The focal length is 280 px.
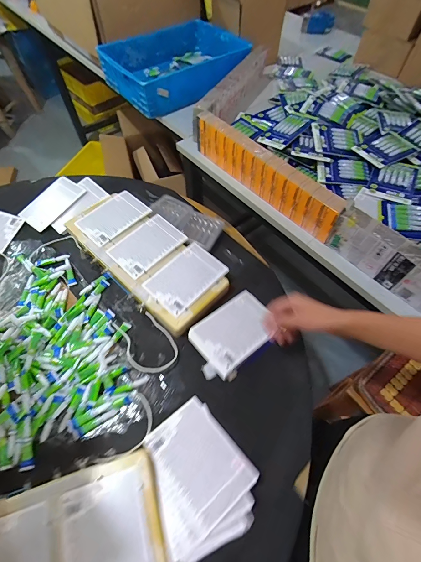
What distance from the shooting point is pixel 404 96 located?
1.018m

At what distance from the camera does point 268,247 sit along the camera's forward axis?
5.235 feet

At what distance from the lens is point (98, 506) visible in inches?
16.81

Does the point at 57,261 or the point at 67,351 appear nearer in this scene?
the point at 67,351

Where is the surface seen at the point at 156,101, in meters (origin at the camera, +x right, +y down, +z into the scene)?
(-0.193, -0.649, 1.027)

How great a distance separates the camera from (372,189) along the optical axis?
77.9cm

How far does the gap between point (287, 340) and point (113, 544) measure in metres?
0.401

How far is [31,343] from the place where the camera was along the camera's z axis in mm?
555

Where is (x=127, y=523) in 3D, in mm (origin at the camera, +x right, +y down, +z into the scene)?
(-122, 357, 419)

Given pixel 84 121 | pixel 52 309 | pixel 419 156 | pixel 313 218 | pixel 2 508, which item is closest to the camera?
pixel 2 508

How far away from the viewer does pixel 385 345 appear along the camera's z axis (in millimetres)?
431

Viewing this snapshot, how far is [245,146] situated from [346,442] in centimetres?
70.2

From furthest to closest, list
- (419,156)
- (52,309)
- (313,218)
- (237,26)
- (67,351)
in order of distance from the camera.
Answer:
(237,26)
(419,156)
(313,218)
(52,309)
(67,351)

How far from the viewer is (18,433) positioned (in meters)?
0.500

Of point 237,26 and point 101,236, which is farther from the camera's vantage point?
point 237,26

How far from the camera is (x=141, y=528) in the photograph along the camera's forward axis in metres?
0.415

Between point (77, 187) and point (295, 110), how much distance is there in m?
0.746

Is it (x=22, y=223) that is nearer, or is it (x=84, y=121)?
(x=22, y=223)

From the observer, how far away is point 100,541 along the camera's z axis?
1.338 ft

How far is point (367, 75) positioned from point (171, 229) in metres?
1.130

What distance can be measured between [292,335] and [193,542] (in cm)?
34.3

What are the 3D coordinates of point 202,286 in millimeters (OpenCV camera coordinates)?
(-17, 12, 636)

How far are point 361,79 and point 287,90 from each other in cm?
33.7
